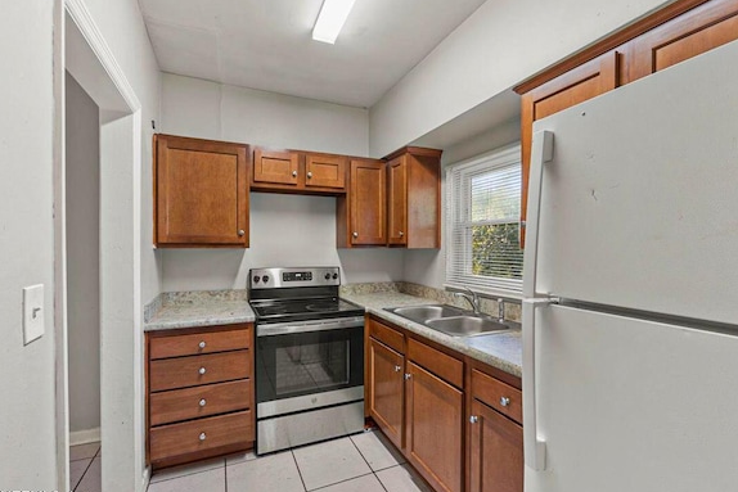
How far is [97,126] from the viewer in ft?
7.71

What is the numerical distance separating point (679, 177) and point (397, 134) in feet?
7.50

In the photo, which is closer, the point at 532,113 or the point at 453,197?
the point at 532,113

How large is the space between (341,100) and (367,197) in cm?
96

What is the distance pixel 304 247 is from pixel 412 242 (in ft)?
3.17

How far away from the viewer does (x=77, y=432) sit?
2.30 m

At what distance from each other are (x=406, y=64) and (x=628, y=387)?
241 cm

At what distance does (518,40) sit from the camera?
1.65 meters

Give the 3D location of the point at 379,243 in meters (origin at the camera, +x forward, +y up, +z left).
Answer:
(2.92, 0.02, -0.09)

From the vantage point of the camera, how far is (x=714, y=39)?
102 cm

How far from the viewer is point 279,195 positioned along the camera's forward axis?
2.91 meters

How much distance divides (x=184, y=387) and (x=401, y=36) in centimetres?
253

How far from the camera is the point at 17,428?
2.20 feet

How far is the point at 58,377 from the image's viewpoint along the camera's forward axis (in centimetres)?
85

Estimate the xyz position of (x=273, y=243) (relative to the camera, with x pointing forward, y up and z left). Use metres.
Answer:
(2.90, 0.02, 0.83)

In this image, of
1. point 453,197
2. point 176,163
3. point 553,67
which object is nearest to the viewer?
point 553,67

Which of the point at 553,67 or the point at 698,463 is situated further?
the point at 553,67

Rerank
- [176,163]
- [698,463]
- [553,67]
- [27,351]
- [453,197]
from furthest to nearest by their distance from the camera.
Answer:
[453,197] > [176,163] > [553,67] > [27,351] > [698,463]

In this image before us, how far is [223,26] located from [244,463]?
8.80 ft

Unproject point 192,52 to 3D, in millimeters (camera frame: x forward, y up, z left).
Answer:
(2265, 1314, 1203)

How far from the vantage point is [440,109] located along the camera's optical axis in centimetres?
220

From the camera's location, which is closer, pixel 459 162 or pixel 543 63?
pixel 543 63

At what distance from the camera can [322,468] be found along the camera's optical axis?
206cm
